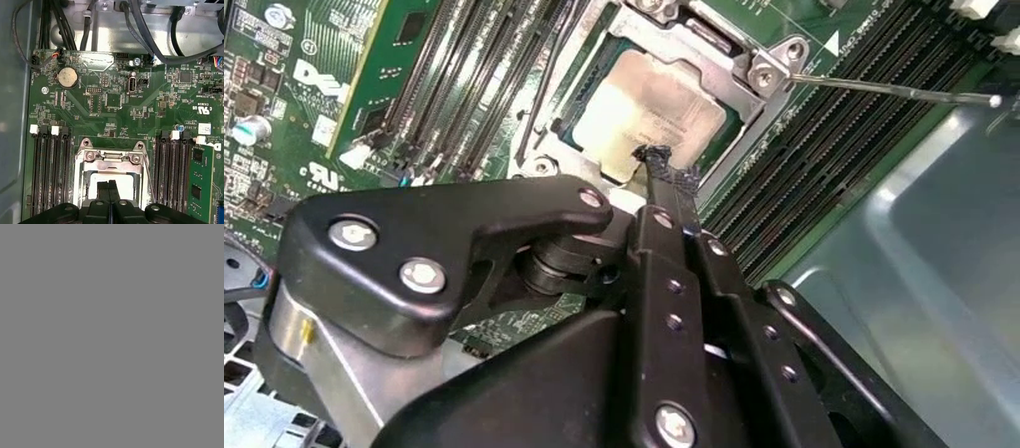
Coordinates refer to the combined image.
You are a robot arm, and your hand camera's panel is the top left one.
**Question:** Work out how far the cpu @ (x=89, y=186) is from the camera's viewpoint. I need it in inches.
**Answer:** roughly 7.2 inches

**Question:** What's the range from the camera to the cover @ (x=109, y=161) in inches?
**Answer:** roughly 7.3 inches

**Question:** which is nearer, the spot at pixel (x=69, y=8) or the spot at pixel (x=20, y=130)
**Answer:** the spot at pixel (x=20, y=130)

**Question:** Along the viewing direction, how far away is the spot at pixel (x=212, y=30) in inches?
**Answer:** roughly 8.6 inches

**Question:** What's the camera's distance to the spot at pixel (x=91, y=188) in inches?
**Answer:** roughly 7.1 inches

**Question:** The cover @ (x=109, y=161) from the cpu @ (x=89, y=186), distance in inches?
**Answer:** roughly 1.3 inches

